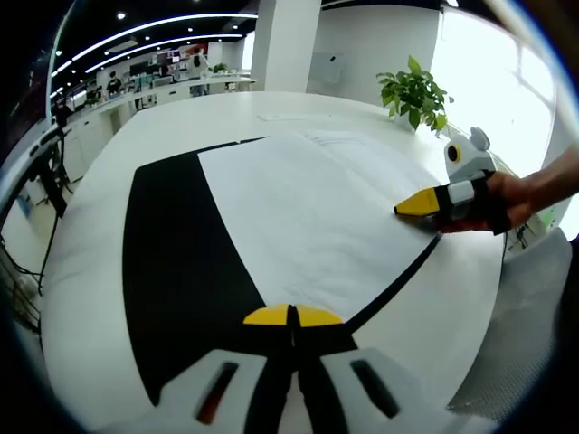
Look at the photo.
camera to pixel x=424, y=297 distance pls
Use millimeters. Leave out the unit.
137

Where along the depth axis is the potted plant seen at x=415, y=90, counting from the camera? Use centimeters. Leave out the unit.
58.3

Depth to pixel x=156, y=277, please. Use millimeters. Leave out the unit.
121

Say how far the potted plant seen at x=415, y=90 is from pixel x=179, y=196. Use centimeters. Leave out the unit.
96.4

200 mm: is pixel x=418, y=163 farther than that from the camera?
Yes

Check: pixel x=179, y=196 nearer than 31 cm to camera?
Yes

